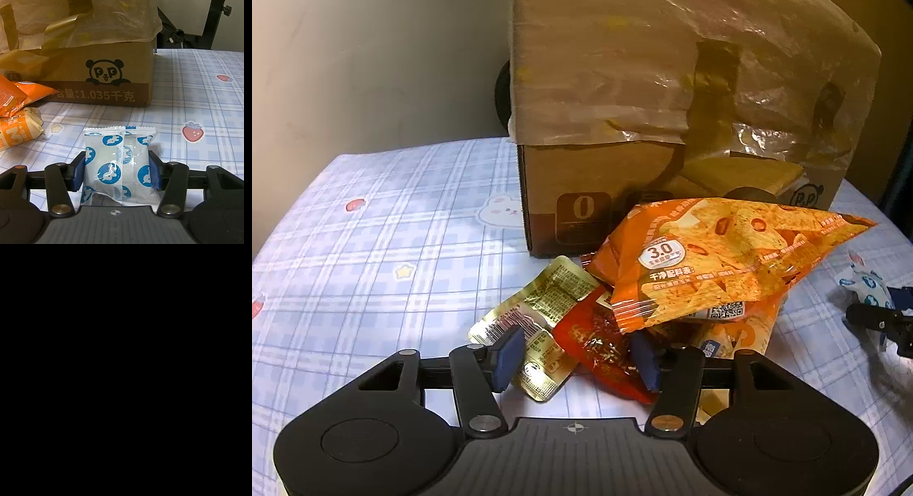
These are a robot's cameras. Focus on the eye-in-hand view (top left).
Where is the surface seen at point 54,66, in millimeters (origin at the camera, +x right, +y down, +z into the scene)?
(-87, -71, 222)

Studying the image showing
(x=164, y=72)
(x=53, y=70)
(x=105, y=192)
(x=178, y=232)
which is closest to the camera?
(x=178, y=232)

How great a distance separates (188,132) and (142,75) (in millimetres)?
83

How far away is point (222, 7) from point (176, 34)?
0.279 m

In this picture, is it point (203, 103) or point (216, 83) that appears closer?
point (203, 103)

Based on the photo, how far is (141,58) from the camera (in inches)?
7.65

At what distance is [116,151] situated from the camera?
0.126m

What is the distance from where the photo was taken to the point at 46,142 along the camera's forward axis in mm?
201

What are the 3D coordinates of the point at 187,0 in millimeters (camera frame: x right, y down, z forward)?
(442, -796, 984)

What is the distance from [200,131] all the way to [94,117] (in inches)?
4.98

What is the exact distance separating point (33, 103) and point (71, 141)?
0.120 meters

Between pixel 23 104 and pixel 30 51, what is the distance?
0.233 ft

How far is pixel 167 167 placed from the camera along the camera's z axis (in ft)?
0.328

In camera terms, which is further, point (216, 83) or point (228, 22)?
point (228, 22)

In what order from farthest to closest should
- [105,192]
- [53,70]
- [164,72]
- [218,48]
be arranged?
[218,48] → [164,72] → [53,70] → [105,192]

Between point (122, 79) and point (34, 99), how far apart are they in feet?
0.367

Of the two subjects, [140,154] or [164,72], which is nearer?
[140,154]

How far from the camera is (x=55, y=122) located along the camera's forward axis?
0.753ft

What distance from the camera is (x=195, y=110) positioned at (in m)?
0.223

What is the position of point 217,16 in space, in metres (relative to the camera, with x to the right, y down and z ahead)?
(0.464, -0.493, 0.697)

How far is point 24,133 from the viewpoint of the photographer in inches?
7.63

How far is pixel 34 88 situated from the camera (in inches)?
8.47

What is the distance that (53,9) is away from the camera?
171 mm
